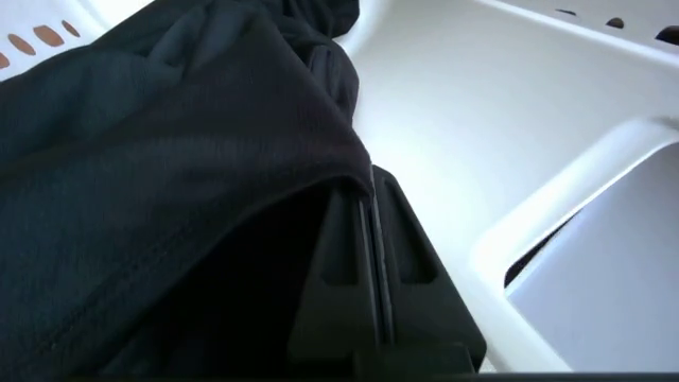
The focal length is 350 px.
The picture puts pixel (610,222) at a depth of 48.8 centimetres.
The picture puts pixel (642,232) at a depth of 45.4 centimetres.
The picture puts pixel (593,293) at a depth of 47.5 centimetres.
The picture puts pixel (606,289) at a depth of 46.4 centimetres.
The picture puts pixel (662,225) at a depth of 44.0 centimetres.
The picture puts pixel (554,304) at a depth of 51.1 centimetres.
The distance from the camera to pixel (653,227) is 44.6 centimetres.
The real-world distance between pixel (662,225) and pixel (593,293) is approximately 12.2 centimetres.
